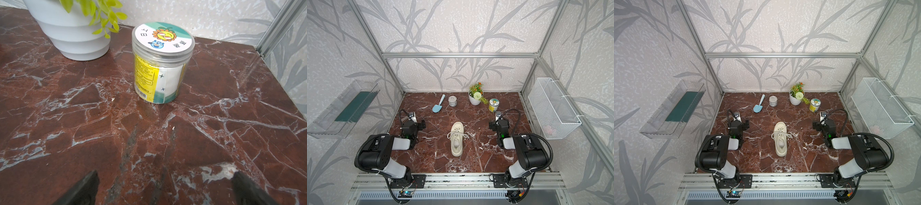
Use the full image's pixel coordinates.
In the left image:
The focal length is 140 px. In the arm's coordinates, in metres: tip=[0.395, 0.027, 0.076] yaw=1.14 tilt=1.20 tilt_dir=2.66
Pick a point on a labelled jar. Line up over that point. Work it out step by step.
Labelled jar: pixel (161, 61)
Going straight down, the gripper lands at: (153, 196)
Error right in the image ≈ -0.002 m
Error up in the image ≈ 0.114 m
Image right, in the arm's axes = (cos(yaw), sin(yaw)) = (cos(1.14), sin(1.14)) = (0.418, 0.909)
Image up, in the arm's axes = (-sin(yaw), cos(yaw)) = (-0.909, 0.418)
Move = error right × image right + error up × image up = -0.002 × (0.418, 0.909) + 0.114 × (-0.909, 0.418) = (-0.104, 0.046) m
New position = tip + move = (0.395, 0.027) + (-0.104, 0.046) = (0.291, 0.073) m
Length of the move = √((-0.104)² + 0.046²) = 0.114 m
Lined up to begin with (within 0.02 m)? 0.114 ≥ 0.02, so no
